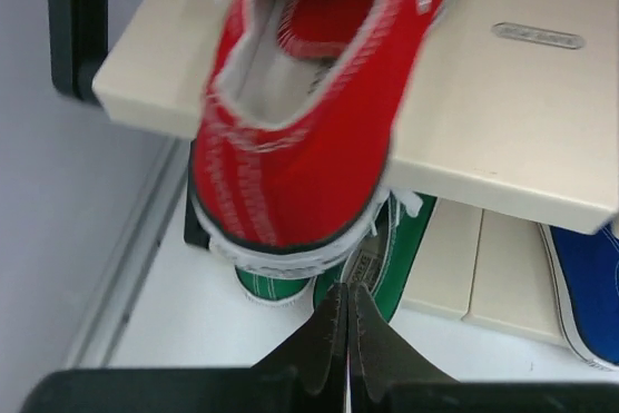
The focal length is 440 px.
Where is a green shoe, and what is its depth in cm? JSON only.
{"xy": [276, 293], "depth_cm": 32.2}
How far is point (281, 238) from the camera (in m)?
0.124
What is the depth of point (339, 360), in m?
0.085
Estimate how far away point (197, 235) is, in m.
0.385
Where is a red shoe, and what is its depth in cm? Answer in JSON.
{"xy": [318, 48], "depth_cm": 16.9}
